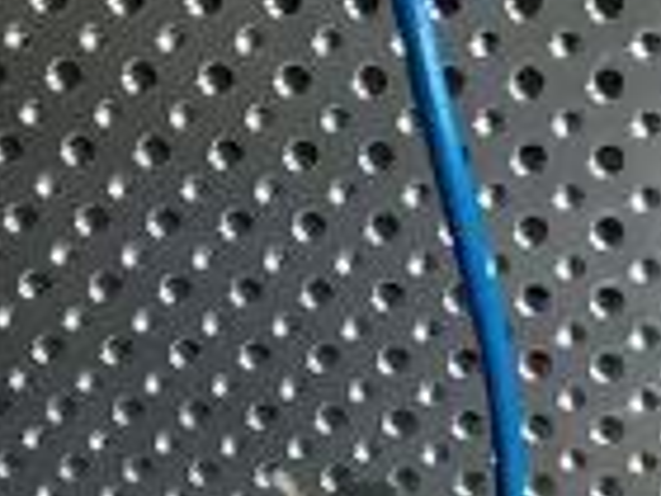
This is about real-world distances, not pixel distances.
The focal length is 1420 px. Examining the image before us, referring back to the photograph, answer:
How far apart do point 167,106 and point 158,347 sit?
7.2 centimetres

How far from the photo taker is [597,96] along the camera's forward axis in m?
0.355

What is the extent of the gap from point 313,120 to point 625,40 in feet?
0.272

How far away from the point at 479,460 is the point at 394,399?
0.031m

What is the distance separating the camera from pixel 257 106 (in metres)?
0.378

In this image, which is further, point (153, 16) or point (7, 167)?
point (7, 167)

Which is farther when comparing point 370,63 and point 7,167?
point 7,167

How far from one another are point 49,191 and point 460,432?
0.429 ft

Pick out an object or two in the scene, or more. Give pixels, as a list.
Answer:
- blue cable (441, 144)

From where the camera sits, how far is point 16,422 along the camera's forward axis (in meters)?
0.437

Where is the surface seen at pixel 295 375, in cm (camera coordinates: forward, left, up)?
(40.9, 1.0, -3.6)

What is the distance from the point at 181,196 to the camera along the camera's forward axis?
1.289 ft

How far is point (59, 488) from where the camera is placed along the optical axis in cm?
44.3

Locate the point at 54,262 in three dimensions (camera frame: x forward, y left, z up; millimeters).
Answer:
(411, 76, -5)

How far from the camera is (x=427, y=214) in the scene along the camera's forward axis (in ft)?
1.241

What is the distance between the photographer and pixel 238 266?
15.65 inches

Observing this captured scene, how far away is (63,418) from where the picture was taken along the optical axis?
0.434 meters
